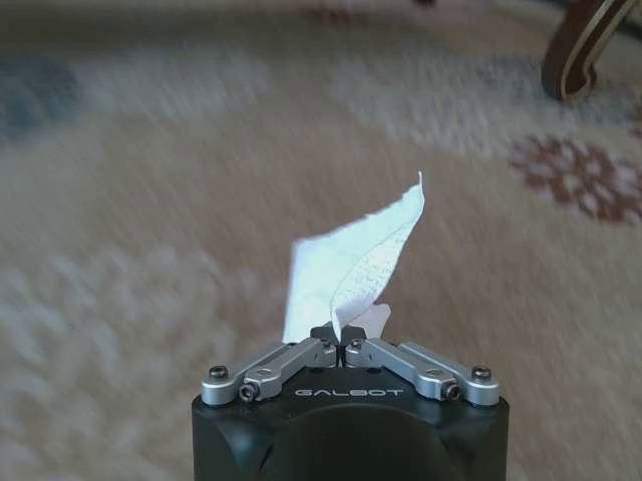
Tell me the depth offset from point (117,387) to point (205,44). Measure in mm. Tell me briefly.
by 523 millimetres
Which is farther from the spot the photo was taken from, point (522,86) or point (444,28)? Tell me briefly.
I think point (444,28).
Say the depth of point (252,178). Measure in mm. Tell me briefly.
Estimated at 487 millimetres.
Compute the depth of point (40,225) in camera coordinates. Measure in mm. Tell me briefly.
Roughly 401 millimetres from the viewpoint.
